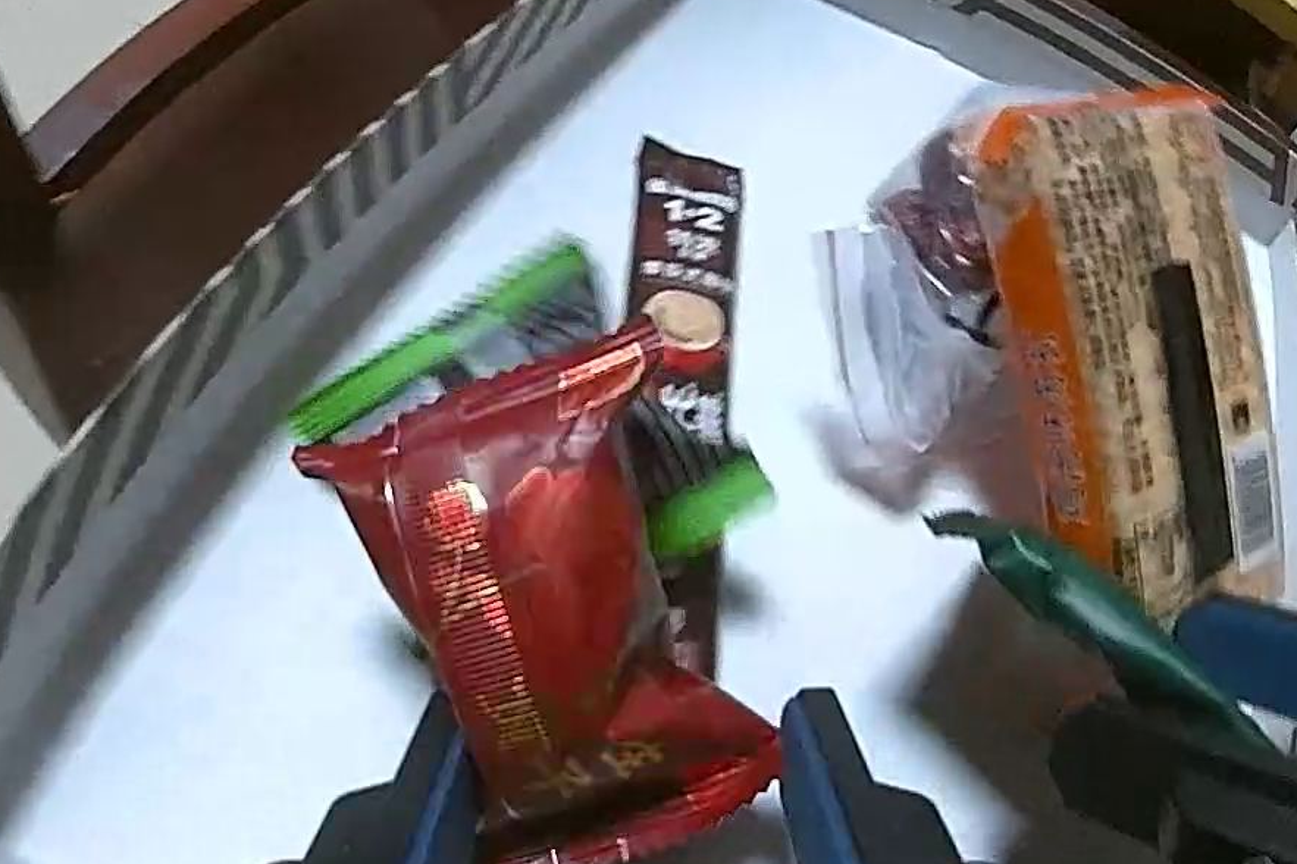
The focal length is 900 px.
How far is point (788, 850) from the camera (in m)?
0.14
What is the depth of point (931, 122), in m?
0.24
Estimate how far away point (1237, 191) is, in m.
0.23
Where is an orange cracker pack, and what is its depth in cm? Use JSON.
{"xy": [1100, 202], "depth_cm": 13.4}
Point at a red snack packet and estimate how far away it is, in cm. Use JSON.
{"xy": [497, 513], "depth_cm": 10.5}
